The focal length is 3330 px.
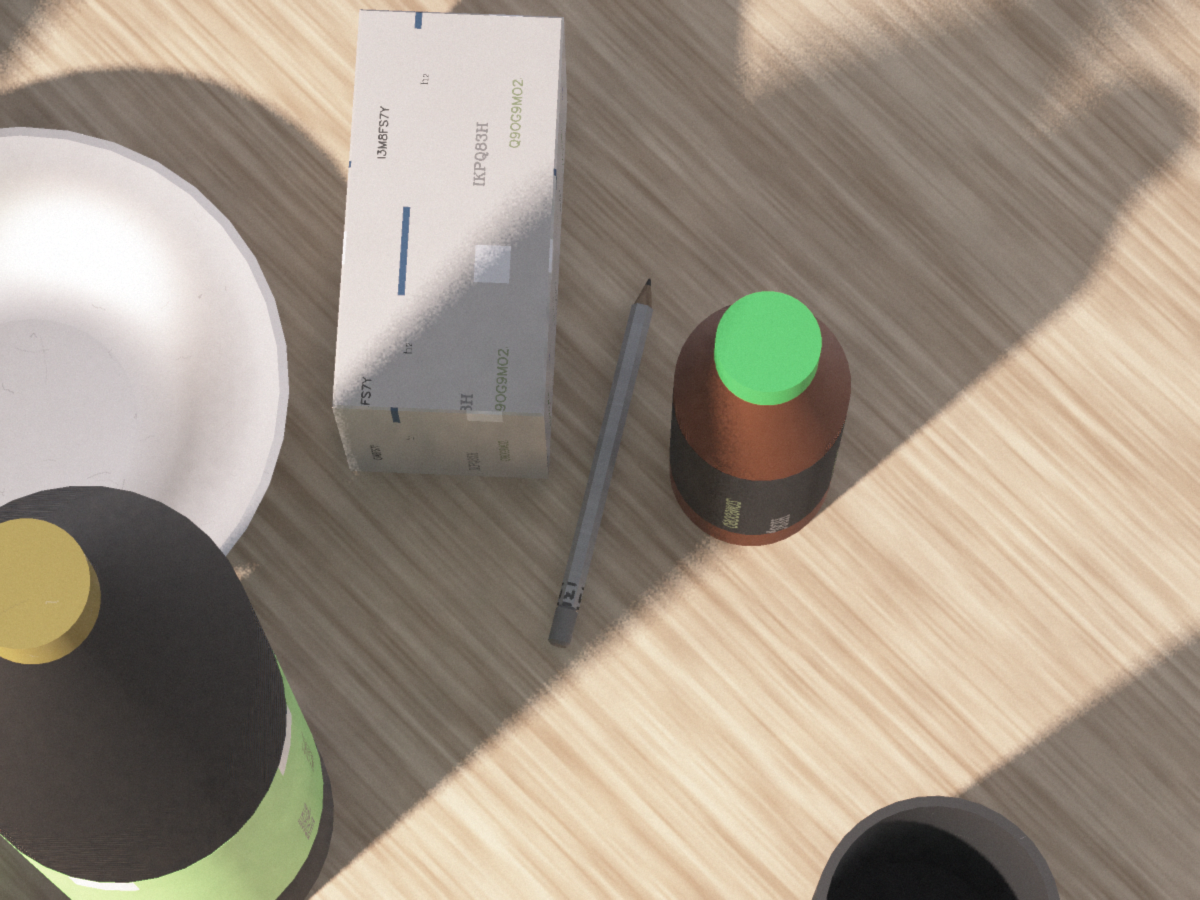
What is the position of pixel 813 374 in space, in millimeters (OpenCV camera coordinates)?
(61, -22, 950)

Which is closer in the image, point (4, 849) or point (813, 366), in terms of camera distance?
point (813, 366)

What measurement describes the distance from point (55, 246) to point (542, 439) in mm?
180

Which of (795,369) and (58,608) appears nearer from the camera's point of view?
(58,608)

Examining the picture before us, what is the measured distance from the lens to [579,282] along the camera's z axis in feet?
3.58

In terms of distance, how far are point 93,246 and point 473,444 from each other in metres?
0.15

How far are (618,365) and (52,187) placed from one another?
191mm

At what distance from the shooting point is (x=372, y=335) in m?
1.01

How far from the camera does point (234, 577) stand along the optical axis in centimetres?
82.2

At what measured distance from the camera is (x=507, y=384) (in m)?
1.00

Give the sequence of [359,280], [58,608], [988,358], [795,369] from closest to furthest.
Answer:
[58,608]
[795,369]
[359,280]
[988,358]

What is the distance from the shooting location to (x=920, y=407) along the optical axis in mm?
1078

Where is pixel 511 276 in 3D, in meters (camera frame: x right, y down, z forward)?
(-0.027, -0.053, 1.014)

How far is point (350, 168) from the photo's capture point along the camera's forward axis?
1024mm

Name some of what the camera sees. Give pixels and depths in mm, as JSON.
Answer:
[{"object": "pencil", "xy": [601, 470], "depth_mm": 1065}]

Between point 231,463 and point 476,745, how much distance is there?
118 mm

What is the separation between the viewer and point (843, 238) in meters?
1.09

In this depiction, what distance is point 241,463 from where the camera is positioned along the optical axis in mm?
1050
